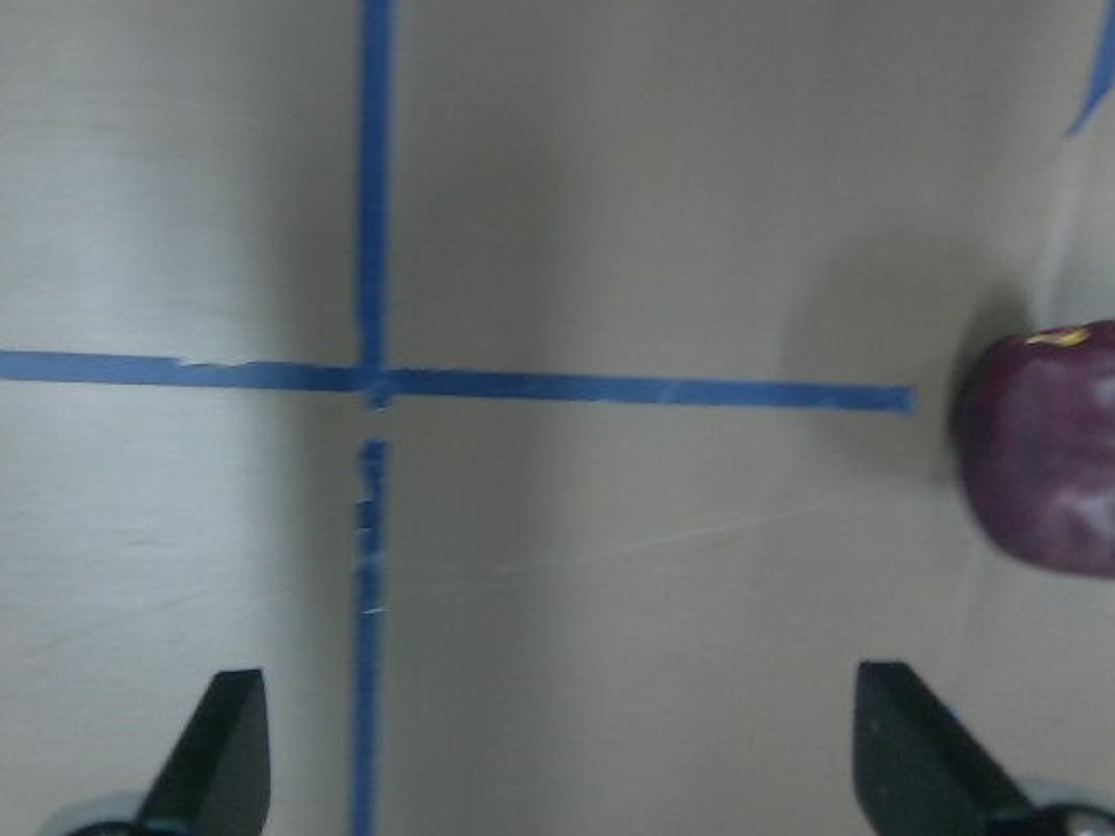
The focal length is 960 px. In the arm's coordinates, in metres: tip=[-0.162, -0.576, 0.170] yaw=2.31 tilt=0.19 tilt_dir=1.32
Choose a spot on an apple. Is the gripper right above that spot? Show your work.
Apple: at (1045, 425)
Where the gripper would land: (463, 370)
Error right in the image ≈ 0.182 m
Error up in the image ≈ -0.013 m
Image right, in the arm's axes = (cos(yaw), sin(yaw)) = (cos(2.31), sin(2.31)) = (-0.674, 0.739)
Image up, in the arm's axes = (-sin(yaw), cos(yaw)) = (-0.739, -0.674)
Move = error right * image right + error up * image up = 0.182 * (-0.674, 0.739) + (-0.013) * (-0.739, -0.674) = (-0.113, 0.143) m
Goal = tip + move = (-0.162, -0.576) + (-0.113, 0.143) = (-0.275, -0.433) m
Distance to move = sqrt((-0.113)^2 + 0.143^2) = 0.182 m
Lined up (within 0.02 m)? 0.182 >= 0.02, so no
